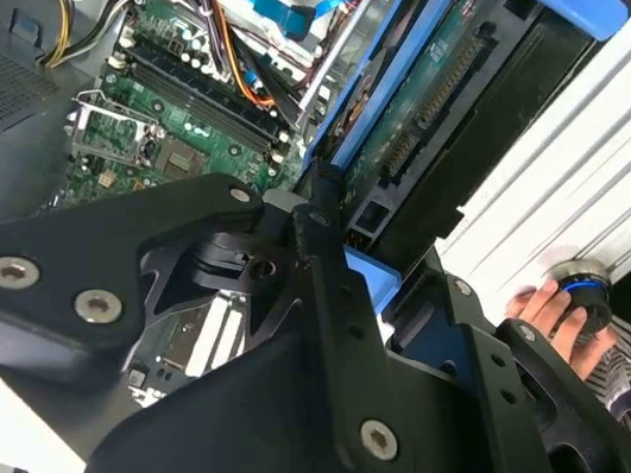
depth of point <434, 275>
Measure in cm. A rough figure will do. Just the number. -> 13
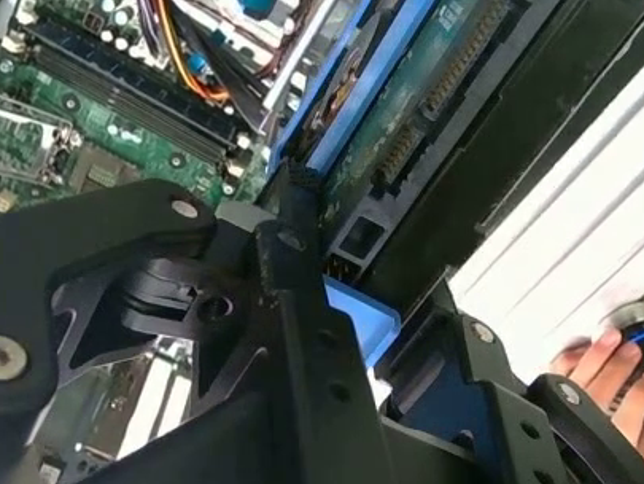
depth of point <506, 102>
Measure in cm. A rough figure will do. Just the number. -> 12
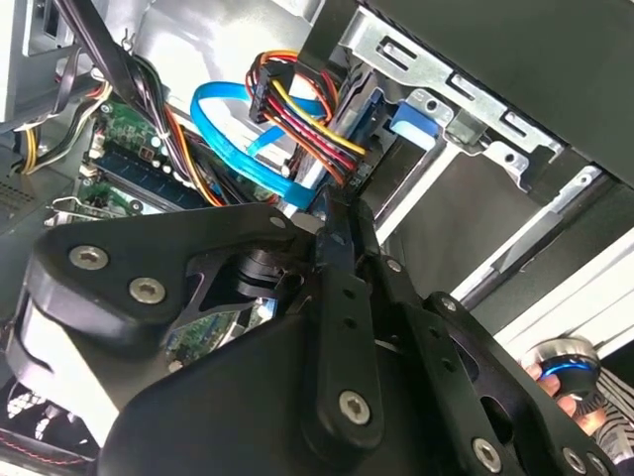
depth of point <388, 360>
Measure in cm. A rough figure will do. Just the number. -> 9
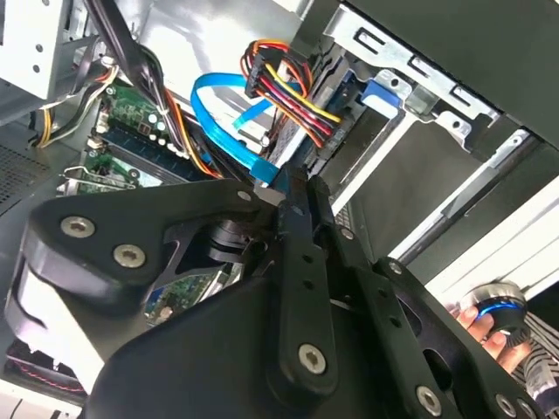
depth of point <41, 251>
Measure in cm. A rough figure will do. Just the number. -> 7
